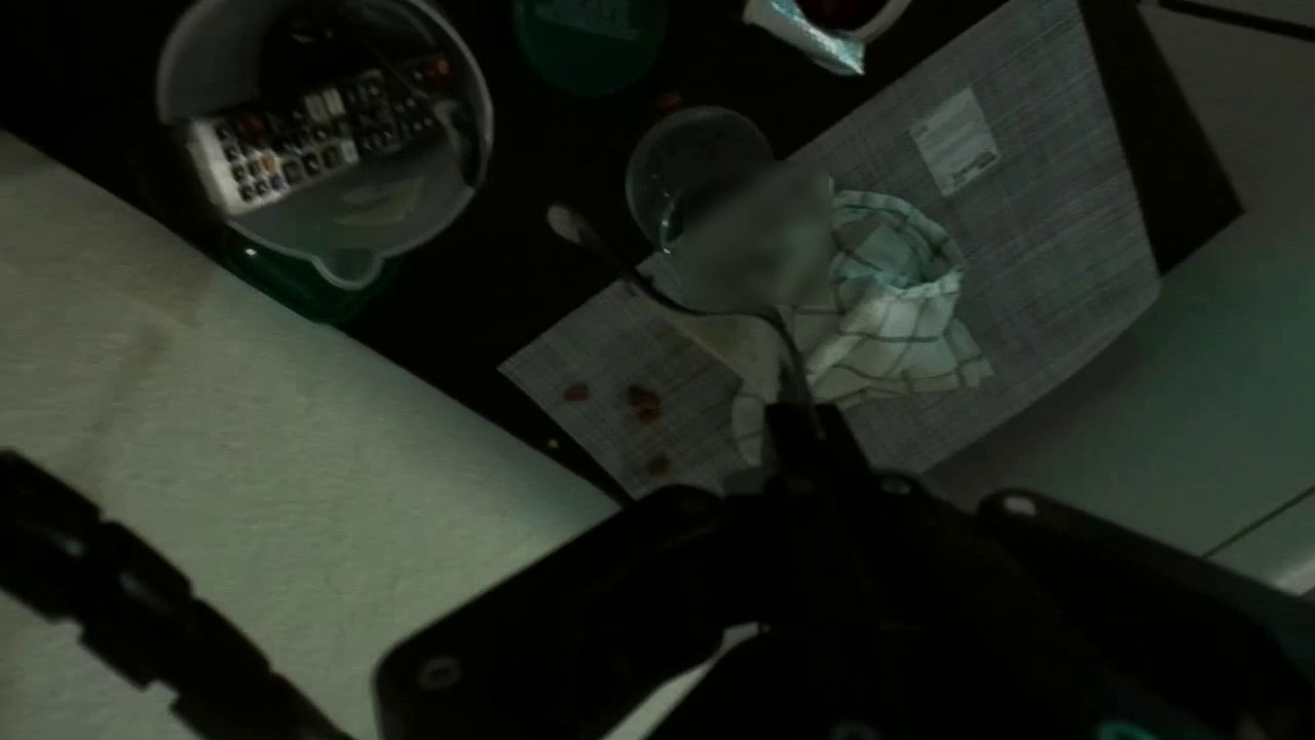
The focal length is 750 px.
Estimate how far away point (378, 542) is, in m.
0.461
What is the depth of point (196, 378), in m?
0.422
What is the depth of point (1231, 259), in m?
0.677
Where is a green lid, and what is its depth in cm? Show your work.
Location: (591, 39)
Endpoints: (522, 47), (660, 47)
Size in pixels = 660 - 522 = 138 px
Actual size ~ 7.8 cm
Depth = focal length * actual size / size in pixels = 750 * 7.8 / 138 = 42.4 cm
